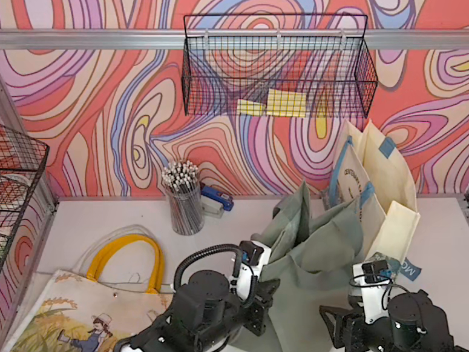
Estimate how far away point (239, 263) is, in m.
0.641
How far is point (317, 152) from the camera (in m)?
1.170
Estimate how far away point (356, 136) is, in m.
1.068
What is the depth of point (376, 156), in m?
1.064
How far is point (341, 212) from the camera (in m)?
0.784
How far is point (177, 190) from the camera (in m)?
1.029
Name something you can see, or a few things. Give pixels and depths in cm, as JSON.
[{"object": "yellow sticky notes", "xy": [278, 102], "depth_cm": 93.4}, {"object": "metal cup of pencils", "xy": [181, 179], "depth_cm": 101.4}, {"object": "blue stapler", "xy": [225, 201], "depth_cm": 118.9}]
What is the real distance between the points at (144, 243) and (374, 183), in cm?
59.0
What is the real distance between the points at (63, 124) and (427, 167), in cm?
95.5
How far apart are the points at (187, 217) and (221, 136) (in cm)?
22.3
